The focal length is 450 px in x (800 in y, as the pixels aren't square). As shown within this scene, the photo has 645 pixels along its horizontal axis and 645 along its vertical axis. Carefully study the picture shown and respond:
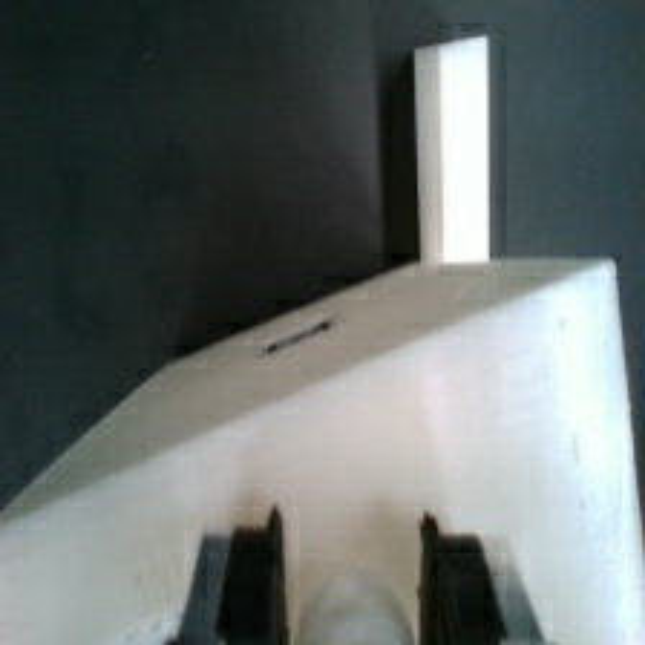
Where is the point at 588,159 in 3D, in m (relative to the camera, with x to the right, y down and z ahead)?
(0.133, -0.045, 0.232)

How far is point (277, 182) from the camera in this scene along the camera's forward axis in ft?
0.686

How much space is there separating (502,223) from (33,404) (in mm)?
229

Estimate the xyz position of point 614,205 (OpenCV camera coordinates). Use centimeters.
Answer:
(15.0, -3.3, 23.8)

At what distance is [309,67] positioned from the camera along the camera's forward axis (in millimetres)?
203

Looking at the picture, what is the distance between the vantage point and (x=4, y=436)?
8.22 inches

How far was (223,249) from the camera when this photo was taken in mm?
210

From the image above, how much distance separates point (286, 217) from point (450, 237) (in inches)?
2.93

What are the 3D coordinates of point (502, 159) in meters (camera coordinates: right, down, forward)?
(0.086, -0.044, 0.224)

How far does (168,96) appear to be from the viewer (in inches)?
7.73

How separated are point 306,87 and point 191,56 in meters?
0.050

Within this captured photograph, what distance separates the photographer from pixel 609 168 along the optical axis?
0.234 m

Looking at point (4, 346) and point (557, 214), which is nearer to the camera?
point (4, 346)

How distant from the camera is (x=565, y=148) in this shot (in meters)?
0.229

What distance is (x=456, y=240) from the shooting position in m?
0.195

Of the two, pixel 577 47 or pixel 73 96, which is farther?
pixel 577 47

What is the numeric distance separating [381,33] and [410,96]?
0.021 m

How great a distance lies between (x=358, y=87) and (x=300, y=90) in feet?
0.087

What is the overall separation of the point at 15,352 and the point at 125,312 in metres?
0.048

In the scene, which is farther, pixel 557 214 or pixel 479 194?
pixel 557 214

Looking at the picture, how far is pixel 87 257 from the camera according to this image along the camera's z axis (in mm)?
202
